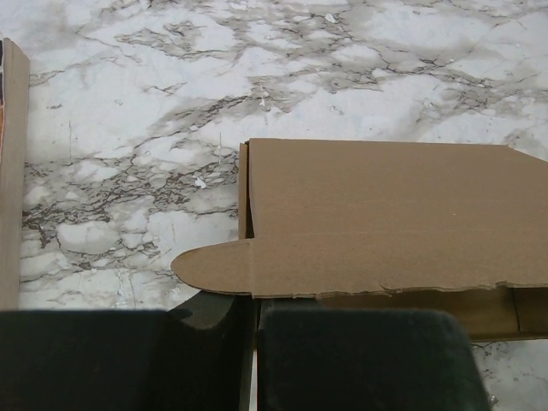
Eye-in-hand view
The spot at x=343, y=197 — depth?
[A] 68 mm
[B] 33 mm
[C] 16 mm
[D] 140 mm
[D] 140 mm

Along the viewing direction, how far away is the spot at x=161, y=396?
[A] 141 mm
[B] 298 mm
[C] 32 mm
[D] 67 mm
[C] 32 mm

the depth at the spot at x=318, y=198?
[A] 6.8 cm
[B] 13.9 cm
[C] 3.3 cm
[B] 13.9 cm

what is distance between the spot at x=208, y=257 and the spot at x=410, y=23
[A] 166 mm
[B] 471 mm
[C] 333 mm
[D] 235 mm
[C] 333 mm

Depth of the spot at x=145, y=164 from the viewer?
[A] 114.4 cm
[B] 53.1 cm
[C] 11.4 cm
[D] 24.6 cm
[D] 24.6 cm

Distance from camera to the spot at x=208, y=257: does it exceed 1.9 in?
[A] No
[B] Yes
[B] Yes

